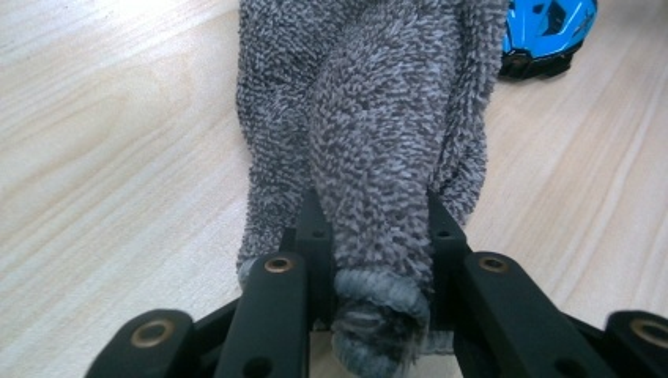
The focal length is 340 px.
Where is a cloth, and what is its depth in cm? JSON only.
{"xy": [371, 118], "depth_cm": 8.1}
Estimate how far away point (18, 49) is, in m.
0.134
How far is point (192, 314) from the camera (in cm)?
10.5
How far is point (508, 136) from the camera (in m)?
0.149
